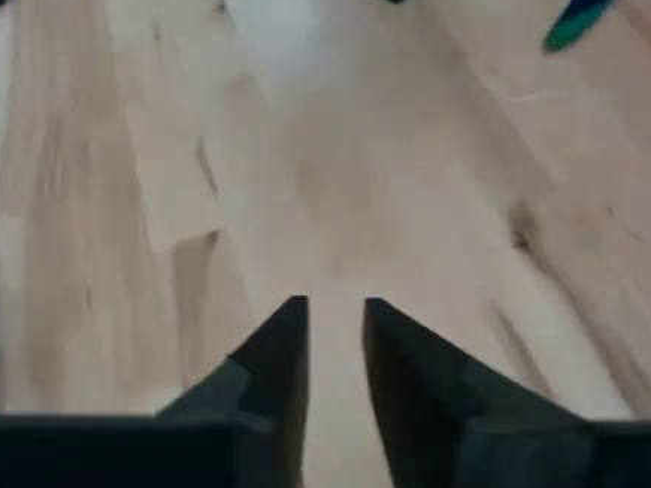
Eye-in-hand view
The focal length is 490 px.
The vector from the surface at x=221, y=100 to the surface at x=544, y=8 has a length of 211 millimetres.
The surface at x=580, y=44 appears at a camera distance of 294 millimetres.
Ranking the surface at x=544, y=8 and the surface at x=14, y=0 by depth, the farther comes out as the surface at x=14, y=0.
